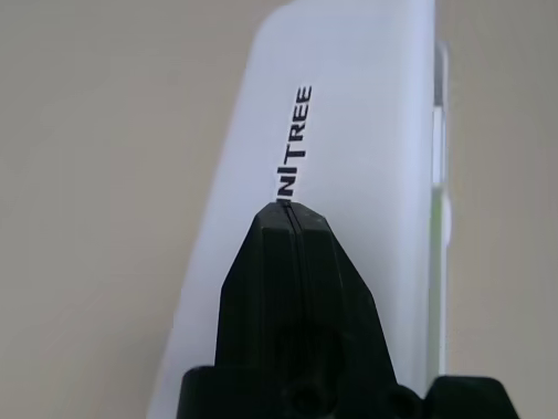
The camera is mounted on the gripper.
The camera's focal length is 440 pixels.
The depth at the point at x=487, y=250 is 6.5 inches.
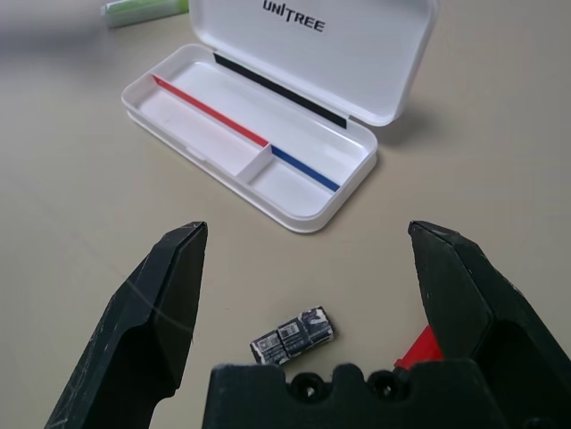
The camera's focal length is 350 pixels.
The depth at the point at x=448, y=23 is 11.7 inches.
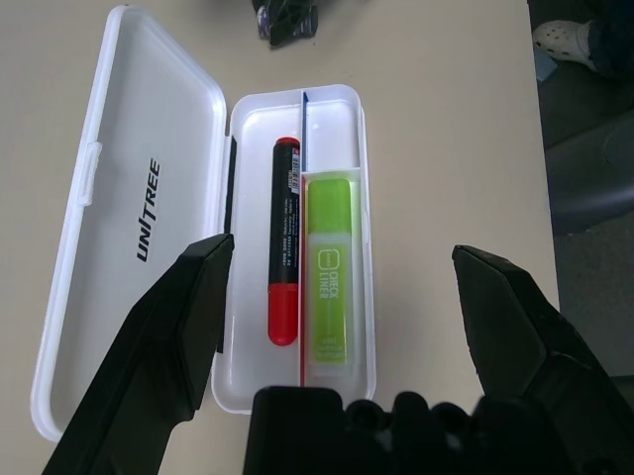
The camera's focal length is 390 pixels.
The depth at the point at x=550, y=231 is 8.3 inches.
